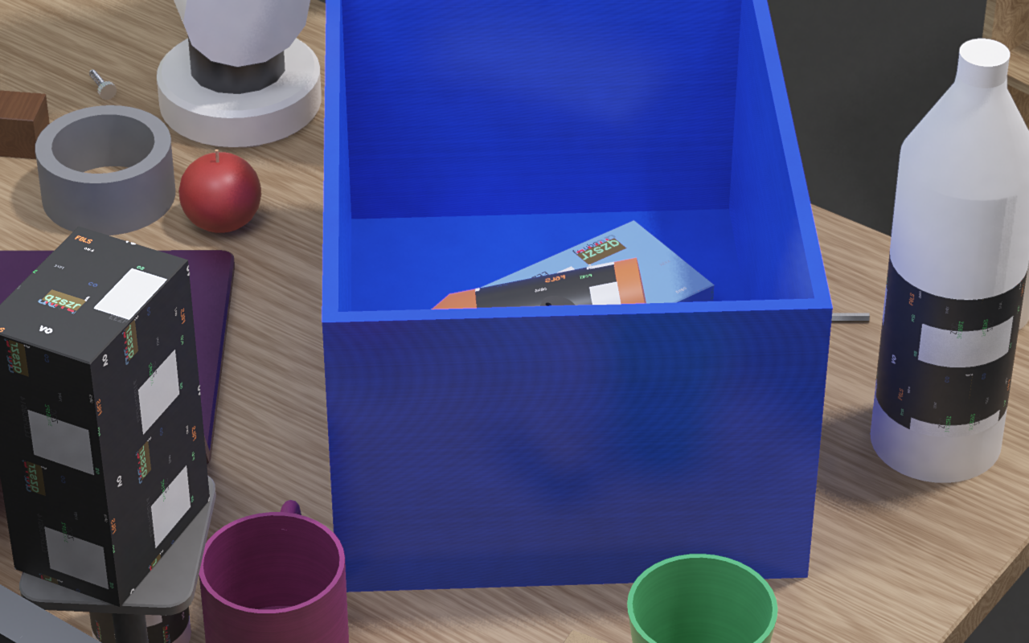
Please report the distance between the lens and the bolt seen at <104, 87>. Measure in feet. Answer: Approx. 7.2 feet.
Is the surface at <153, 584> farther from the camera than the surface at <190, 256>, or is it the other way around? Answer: The surface at <190, 256>.
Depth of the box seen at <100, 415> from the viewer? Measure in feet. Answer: Approx. 4.7 feet.
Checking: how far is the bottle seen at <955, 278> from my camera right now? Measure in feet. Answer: Approx. 5.7 feet.
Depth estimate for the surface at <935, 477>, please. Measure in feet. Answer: Approx. 6.1 feet.
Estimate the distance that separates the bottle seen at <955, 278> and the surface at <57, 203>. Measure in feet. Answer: Approx. 2.3 feet.
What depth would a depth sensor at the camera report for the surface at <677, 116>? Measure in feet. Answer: Approx. 6.7 feet.
